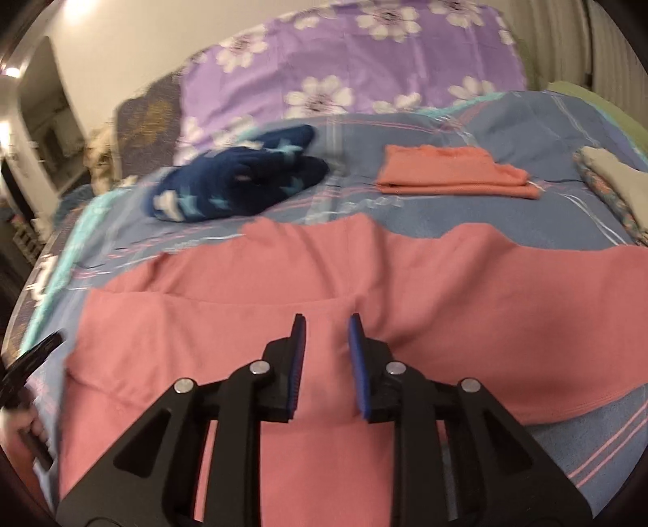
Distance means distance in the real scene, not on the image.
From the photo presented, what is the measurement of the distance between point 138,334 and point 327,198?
0.842 feet

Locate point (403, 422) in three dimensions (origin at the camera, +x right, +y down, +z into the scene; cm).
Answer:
(2.0, 4.2, 5.1)

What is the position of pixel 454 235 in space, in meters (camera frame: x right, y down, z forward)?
(0.092, -0.015, 0.160)

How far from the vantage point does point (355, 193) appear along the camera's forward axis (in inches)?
10.74

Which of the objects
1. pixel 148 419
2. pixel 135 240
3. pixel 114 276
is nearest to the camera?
pixel 148 419

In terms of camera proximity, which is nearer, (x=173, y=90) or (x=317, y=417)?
(x=317, y=417)

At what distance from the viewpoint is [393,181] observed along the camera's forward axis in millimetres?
252

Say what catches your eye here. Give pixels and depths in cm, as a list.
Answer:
- blue striped bedspread [527, 211]: 18.3 cm
- pink garment [405, 284]: 15.9 cm
- folded orange garment [450, 172]: 25.5 cm

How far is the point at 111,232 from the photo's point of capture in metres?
0.495

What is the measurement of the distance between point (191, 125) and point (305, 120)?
2.005ft

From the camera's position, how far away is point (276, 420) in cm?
6.6

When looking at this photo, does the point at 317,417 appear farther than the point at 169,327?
No

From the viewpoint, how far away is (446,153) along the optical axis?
1.280ft

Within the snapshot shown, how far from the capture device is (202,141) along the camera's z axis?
818mm

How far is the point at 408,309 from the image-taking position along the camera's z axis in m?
0.143

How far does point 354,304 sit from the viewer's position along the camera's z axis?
159 millimetres

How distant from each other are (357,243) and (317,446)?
142 mm

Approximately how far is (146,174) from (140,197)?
1.595 feet
